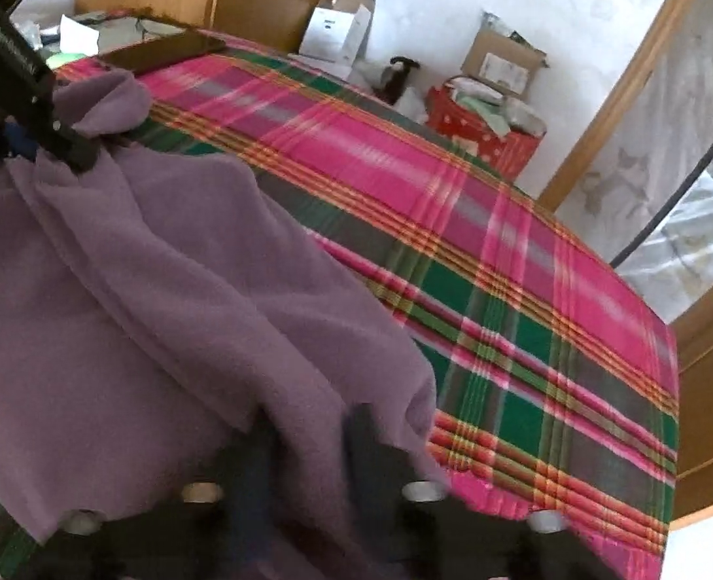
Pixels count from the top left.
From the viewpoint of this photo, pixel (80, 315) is 150 millimetres away.
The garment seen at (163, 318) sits 134 millimetres from the camera.
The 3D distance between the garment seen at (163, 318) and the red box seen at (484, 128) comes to 989 millimetres.
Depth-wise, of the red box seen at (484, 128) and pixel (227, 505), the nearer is pixel (227, 505).
